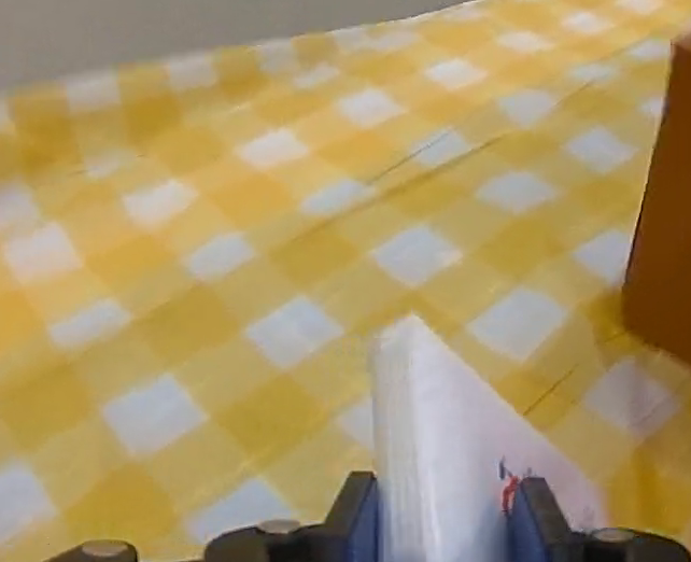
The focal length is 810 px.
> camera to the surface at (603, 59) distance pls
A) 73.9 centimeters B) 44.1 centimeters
B)
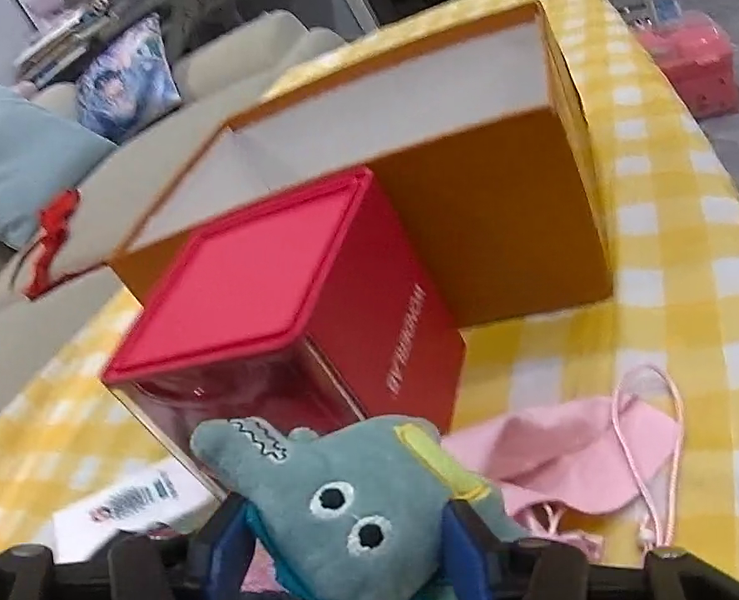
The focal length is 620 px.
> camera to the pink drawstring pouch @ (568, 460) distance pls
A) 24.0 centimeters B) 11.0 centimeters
A)
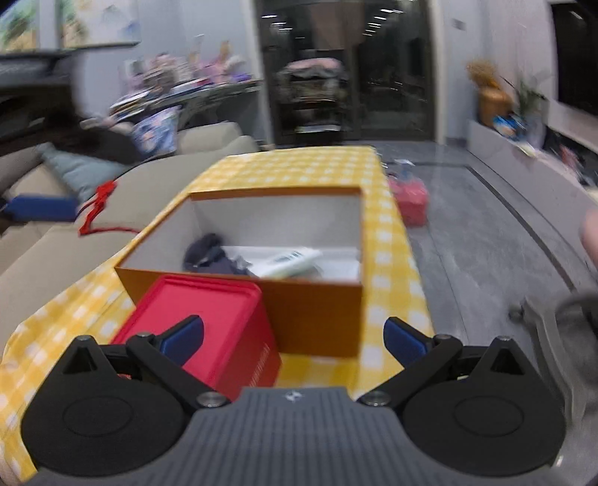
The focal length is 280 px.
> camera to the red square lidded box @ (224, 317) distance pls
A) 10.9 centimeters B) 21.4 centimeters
B)
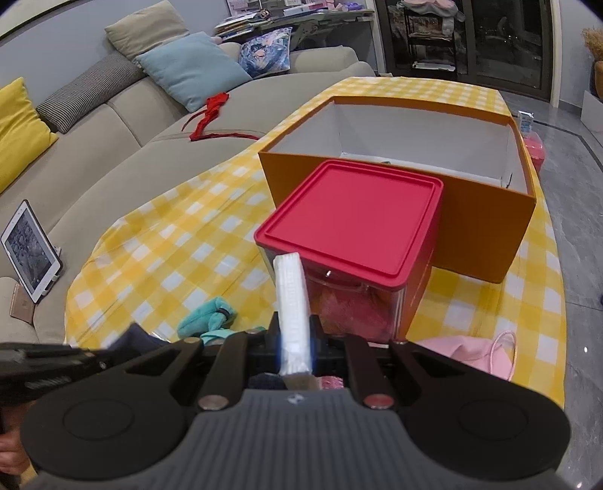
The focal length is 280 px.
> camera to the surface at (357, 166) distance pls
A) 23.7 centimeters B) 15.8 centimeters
A)
